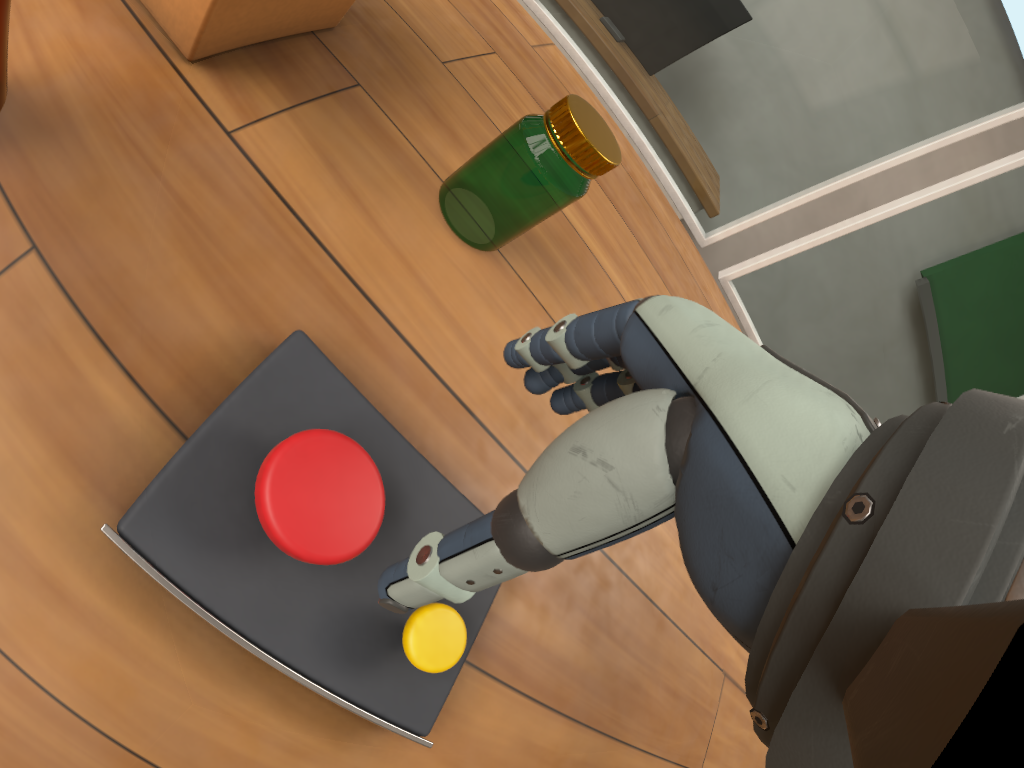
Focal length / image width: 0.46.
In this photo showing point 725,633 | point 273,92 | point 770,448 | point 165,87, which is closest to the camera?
point 770,448

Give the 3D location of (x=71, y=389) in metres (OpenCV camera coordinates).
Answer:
(-0.196, 0.002, 0.146)

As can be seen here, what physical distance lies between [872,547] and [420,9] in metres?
0.608

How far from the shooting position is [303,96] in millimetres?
279

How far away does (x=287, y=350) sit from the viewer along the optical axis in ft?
0.677

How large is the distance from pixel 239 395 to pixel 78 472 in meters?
0.086

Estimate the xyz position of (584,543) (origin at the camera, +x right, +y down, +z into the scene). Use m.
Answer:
(0.014, 0.030, 0.086)

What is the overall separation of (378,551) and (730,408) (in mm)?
189

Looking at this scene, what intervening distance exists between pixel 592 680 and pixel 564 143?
0.399m

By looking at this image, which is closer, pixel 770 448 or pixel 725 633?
pixel 770 448

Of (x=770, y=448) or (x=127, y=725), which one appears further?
(x=127, y=725)

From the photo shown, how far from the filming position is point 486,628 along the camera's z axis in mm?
274

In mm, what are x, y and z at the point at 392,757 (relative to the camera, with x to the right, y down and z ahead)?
(-66, 207, 200)

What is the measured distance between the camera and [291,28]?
0.881ft

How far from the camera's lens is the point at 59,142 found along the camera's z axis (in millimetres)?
148

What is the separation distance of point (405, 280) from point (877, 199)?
7.187ft

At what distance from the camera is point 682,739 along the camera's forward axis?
39.5 cm

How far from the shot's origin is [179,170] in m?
0.204

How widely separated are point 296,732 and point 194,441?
150 mm

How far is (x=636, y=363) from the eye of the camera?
3.99 inches

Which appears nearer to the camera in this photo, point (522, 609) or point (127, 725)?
point (127, 725)

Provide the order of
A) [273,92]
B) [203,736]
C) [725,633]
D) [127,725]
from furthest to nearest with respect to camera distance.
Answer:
[725,633]
[273,92]
[203,736]
[127,725]

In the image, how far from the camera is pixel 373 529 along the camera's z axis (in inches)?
7.02
